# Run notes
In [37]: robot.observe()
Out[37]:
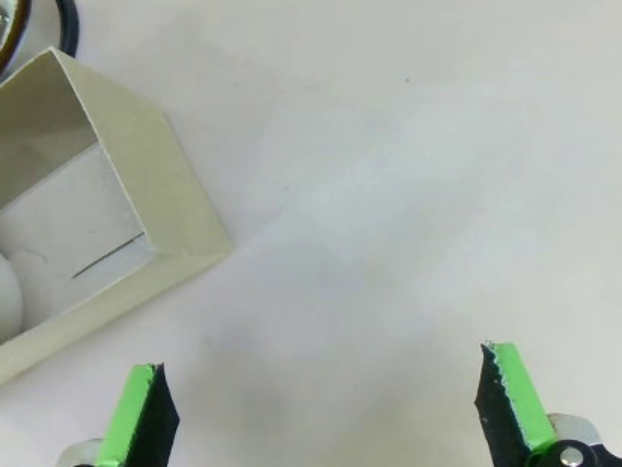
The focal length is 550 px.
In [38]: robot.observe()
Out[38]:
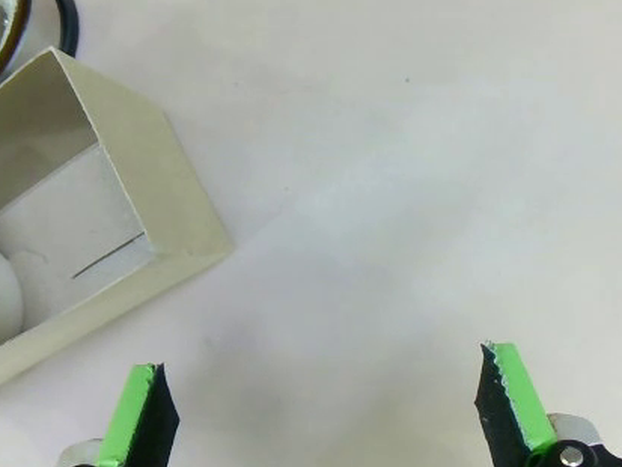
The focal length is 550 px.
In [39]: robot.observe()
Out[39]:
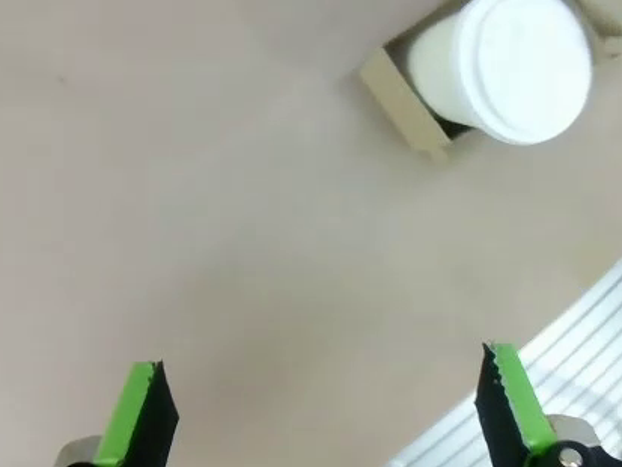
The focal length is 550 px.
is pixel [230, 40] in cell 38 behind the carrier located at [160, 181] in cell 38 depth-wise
yes
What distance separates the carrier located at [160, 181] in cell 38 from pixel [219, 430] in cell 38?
~12.2 centimeters
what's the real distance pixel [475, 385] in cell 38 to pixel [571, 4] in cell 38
~19.2 centimeters
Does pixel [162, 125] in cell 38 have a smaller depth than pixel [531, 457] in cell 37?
no
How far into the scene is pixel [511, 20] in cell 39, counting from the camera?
~26.9 centimeters
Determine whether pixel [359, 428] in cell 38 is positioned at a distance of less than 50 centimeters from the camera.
yes
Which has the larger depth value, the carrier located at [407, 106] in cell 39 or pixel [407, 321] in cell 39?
pixel [407, 321] in cell 39
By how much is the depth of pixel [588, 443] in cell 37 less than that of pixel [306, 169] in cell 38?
15.7 centimeters
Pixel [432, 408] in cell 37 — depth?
~23.4 centimeters
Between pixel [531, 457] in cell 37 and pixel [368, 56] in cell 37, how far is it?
~20.1 centimeters
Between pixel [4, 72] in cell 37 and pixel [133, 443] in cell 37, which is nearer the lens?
pixel [133, 443] in cell 37
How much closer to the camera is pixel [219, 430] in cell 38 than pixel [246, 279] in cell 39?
19.8 centimeters
